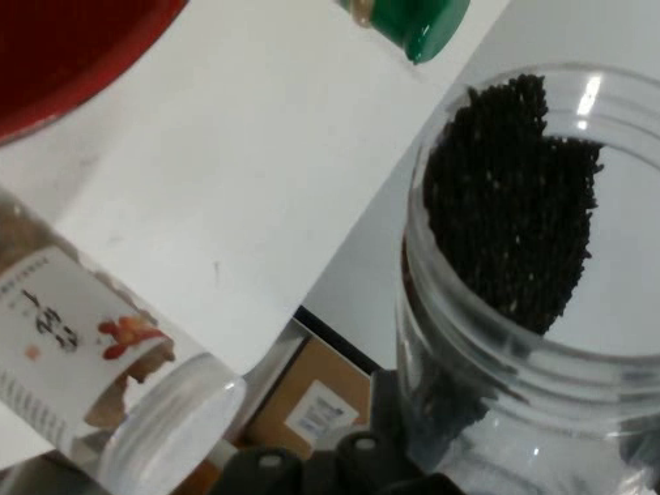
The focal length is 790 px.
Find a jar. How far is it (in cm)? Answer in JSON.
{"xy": [72, 351], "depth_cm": 28.8}
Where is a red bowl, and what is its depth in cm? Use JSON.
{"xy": [46, 55], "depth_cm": 21.4}
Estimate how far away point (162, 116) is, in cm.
37.7
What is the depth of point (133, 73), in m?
0.338
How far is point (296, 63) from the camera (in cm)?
45.7
